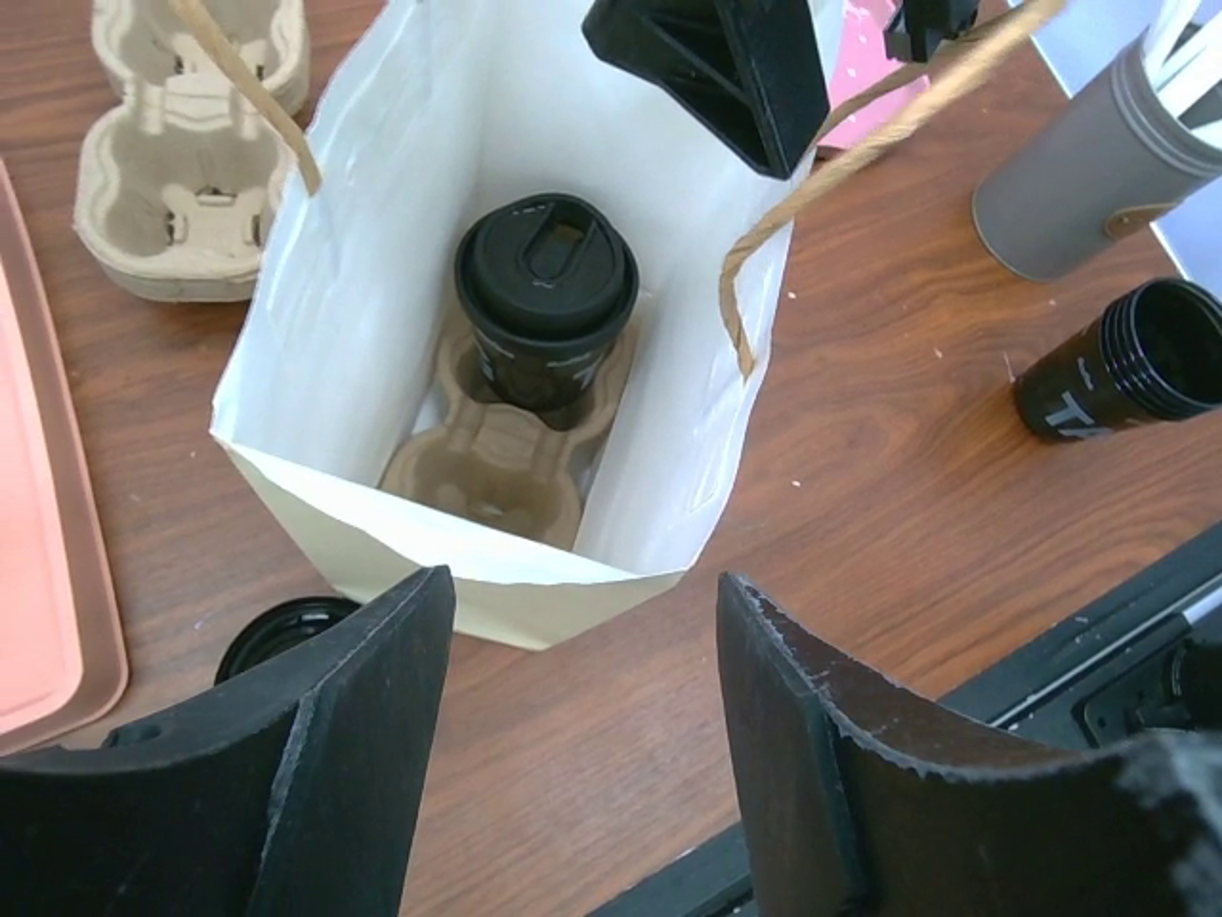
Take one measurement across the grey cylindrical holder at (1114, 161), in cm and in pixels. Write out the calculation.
True size ≈ 9.7 cm
Opposite edges: (1049, 124), (1130, 233)
Apparent size = √((1130 - 1049)² + (233 - 124)²) = 136 px
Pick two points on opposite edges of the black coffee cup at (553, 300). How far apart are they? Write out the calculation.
True size ≈ 8.3 cm
Opposite edges: (473, 326), (637, 274)
Apparent size = √((637 - 473)² + (326 - 274)²) = 172 px
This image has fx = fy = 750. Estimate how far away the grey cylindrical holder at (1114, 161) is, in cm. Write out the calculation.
Distance = focal length × true size / apparent size = 750 × 9.7 / 136 = 53.5 cm
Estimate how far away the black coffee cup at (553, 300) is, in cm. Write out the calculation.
Distance = focal length × true size / apparent size = 750 × 8.3 / 172 = 36.2 cm
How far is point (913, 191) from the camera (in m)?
0.592
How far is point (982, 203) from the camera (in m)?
0.595
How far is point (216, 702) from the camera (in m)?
0.083
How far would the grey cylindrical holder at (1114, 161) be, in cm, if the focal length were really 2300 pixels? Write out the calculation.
Distance = focal length × true size / apparent size = 2300 × 9.7 / 136 = 164.0 cm
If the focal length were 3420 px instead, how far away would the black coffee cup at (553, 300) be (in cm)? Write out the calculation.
Distance = focal length × true size / apparent size = 3420 × 8.3 / 172 = 165.0 cm
